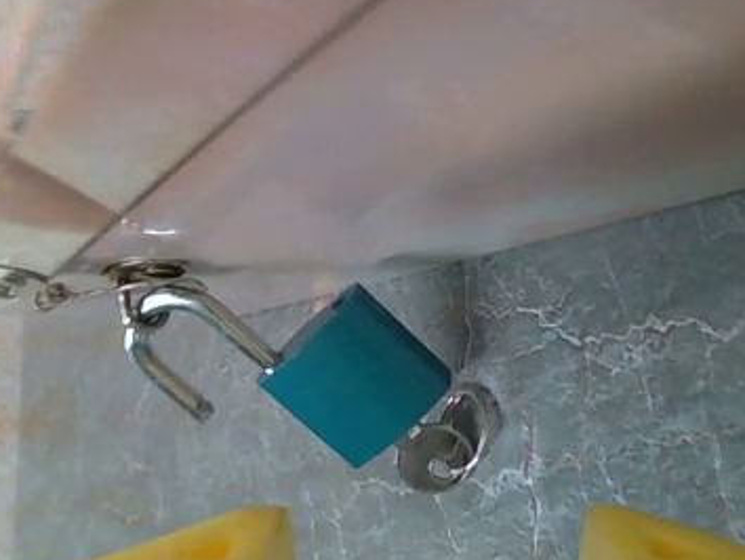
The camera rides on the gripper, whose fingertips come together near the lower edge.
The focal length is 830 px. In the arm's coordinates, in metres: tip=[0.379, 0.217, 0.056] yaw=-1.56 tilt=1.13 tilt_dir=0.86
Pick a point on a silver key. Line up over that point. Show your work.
Silver key: pixel (449, 438)
Going straight down, the gripper lands at: (668, 518)
Gap right in the picture ≈ -0.052 m
Gap up in the picture ≈ 0.009 m
Picture right, in the arm's axes = (cos(yaw), sin(yaw)) = (cos(-1.56), sin(-1.56)) = (0.011, -1.000)
Picture up, in the arm's axes = (-sin(yaw), cos(yaw)) = (1.000, 0.011)
Move = gap right × picture right + gap up × picture up = -0.052 × (0.011, -1.000) + 0.009 × (1.000, 0.011) = (0.008, 0.052) m
New position = tip + move = (0.379, 0.217) + (0.008, 0.052) = (0.387, 0.269) m
Length of the move = √(0.008² + 0.052²) = 0.053 m
Lined up before the move (within 0.02 m)? 0.053 ≥ 0.02, so no
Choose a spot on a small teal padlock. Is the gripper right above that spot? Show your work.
Small teal padlock: pixel (358, 375)
Going straight down, the gripper lands at: (668, 518)
Gap right in the picture ≈ -0.044 m
Gap up in the picture ≈ 0.019 m
Picture right, in the arm's axes = (cos(yaw), sin(yaw)) = (cos(-1.56), sin(-1.56)) = (0.011, -1.000)
Picture up, in the arm's axes = (-sin(yaw), cos(yaw)) = (1.000, 0.011)
Move = gap right × picture right + gap up × picture up = -0.044 × (0.011, -1.000) + 0.019 × (1.000, 0.011) = (0.019, 0.044) m
New position = tip + move = (0.379, 0.217) + (0.019, 0.044) = (0.398, 0.261) m
Length of the move = √(0.019² + 0.044²) = 0.048 m
Lined up (within 0.02 m)? 0.048 ≥ 0.02, so no
